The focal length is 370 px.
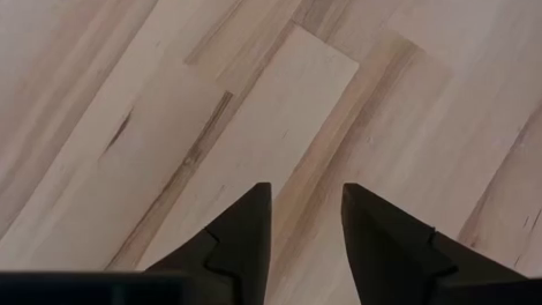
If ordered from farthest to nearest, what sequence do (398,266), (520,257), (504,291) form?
(520,257) → (398,266) → (504,291)

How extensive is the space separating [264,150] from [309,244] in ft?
0.18

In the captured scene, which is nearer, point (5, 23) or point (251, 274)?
point (251, 274)

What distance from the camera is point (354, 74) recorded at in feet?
0.66

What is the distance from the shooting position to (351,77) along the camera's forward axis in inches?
7.94

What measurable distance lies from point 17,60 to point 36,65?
0.01 metres

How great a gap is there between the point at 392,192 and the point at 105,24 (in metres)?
0.18

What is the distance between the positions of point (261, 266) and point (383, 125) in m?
0.14

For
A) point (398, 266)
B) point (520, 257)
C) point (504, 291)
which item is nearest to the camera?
point (504, 291)

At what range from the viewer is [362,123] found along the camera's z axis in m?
0.20

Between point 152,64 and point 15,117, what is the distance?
0.08m

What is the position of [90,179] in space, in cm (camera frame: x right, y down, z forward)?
(-9.7, 1.5, 20.2)

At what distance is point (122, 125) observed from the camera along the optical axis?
0.665 feet

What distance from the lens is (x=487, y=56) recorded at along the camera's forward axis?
0.659 ft

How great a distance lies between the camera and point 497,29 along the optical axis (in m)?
0.20

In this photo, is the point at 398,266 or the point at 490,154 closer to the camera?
the point at 398,266

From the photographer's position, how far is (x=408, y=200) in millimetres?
200

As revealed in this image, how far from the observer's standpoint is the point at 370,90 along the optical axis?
0.20 metres

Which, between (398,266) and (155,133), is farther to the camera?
(155,133)

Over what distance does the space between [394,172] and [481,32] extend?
0.09 meters

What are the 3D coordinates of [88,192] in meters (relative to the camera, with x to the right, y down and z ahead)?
(-0.098, 0.021, 0.202)

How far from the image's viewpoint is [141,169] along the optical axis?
0.20 m

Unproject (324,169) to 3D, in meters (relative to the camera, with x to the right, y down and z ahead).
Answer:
(0.029, 0.009, 0.201)
